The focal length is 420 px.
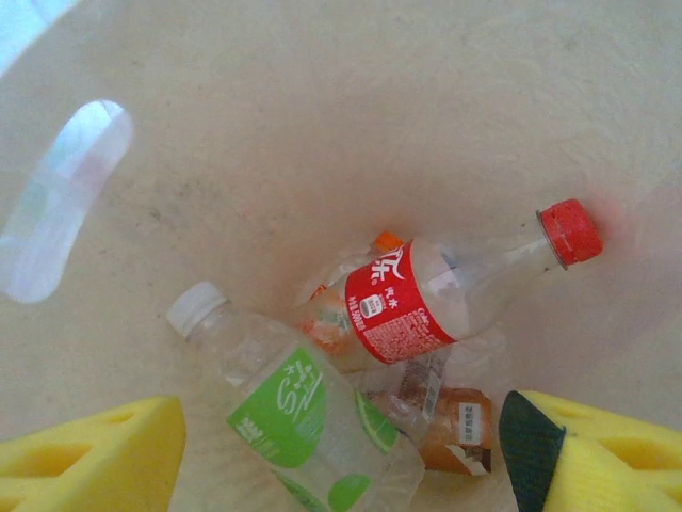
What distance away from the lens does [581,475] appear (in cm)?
6.5

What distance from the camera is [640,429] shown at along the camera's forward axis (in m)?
0.071

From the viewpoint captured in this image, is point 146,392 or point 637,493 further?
point 146,392

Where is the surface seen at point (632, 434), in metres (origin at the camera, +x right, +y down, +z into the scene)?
(0.050, 0.030, 0.070)

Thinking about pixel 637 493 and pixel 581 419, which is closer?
pixel 637 493

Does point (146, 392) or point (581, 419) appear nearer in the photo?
point (581, 419)

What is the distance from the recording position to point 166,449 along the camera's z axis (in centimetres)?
8.4

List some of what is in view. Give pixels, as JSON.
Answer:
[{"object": "green-labelled bottle", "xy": [293, 411]}, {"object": "bin", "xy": [320, 96]}, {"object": "red-capped bottle", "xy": [410, 302]}]

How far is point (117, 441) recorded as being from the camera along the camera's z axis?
2.70 inches

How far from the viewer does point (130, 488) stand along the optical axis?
70 mm

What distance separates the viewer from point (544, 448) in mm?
75

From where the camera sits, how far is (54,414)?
14.3 cm

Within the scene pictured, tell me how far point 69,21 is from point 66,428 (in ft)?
0.493

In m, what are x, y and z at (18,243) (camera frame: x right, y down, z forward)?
(-0.118, -0.005, 0.154)

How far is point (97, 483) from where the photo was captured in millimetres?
61

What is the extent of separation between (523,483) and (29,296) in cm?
16.8
